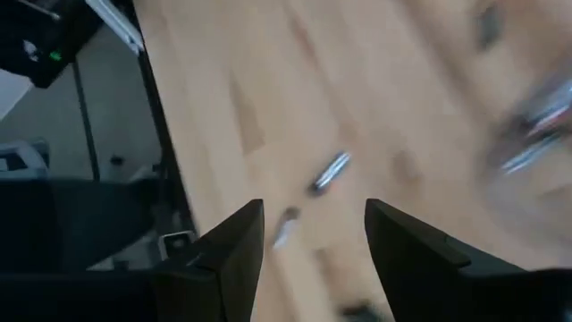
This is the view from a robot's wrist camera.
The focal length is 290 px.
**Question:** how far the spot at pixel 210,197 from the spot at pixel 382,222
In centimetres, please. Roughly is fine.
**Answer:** 29 centimetres

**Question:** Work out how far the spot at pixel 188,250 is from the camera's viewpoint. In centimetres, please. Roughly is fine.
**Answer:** 7 centimetres

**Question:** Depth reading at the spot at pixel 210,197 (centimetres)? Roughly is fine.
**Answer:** 35 centimetres

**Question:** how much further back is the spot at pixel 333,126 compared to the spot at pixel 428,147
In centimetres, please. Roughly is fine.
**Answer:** 4 centimetres

